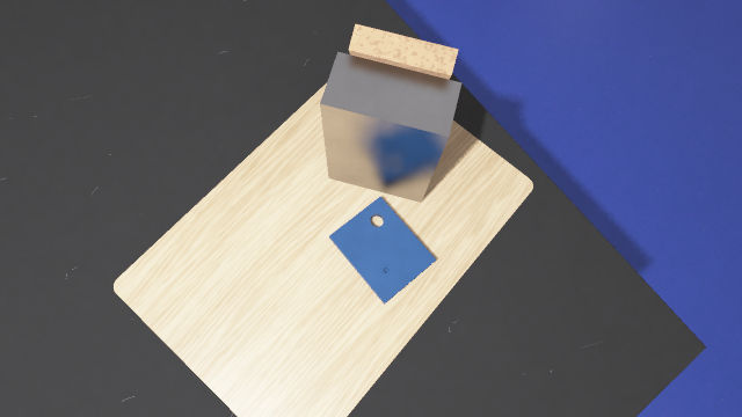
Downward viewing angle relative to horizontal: 71°
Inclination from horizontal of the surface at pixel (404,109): 0°
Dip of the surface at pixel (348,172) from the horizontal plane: 90°
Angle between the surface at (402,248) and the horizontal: 0°
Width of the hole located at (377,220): 16 mm
